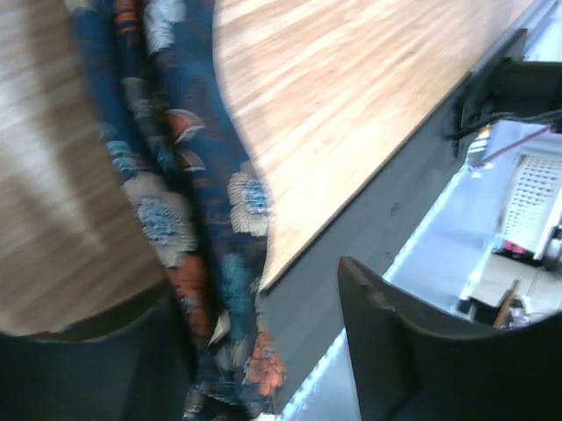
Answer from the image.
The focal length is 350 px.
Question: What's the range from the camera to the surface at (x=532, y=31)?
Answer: roughly 18.2 inches

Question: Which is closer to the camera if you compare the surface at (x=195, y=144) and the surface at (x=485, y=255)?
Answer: the surface at (x=195, y=144)

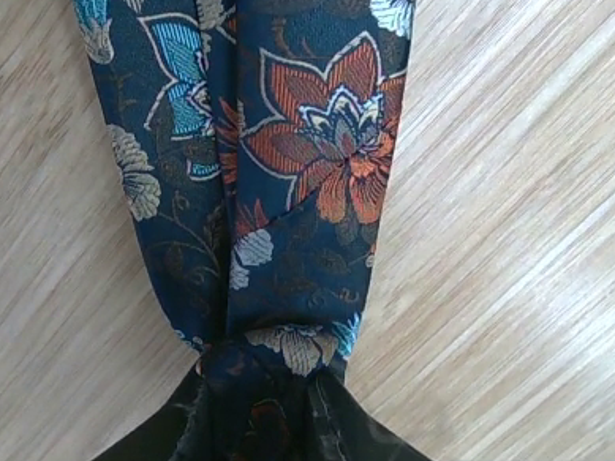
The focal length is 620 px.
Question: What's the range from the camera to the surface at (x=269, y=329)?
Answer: roughly 5.1 inches

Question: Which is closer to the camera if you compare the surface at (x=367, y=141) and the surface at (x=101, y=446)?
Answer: the surface at (x=367, y=141)

